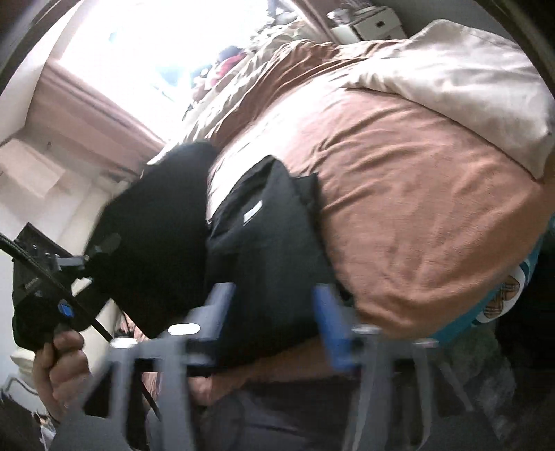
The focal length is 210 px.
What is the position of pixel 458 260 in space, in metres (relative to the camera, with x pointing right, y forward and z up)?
(0.168, 0.147, -0.026)

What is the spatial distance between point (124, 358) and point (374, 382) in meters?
0.08

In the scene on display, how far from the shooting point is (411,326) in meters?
0.15

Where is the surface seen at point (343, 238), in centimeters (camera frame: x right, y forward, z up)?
(8.4, 26.7, -0.8)

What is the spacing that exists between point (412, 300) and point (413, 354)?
13.7cm

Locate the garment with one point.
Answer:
(271, 257)

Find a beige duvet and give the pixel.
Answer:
(458, 76)

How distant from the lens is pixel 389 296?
0.18m

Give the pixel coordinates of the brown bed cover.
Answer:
(416, 215)

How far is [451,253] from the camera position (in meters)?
0.16

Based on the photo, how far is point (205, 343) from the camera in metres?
0.07

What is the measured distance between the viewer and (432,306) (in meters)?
0.15

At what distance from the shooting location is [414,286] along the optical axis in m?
0.17

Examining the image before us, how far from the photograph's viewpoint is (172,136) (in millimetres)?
1528

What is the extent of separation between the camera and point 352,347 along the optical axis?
0.07 metres
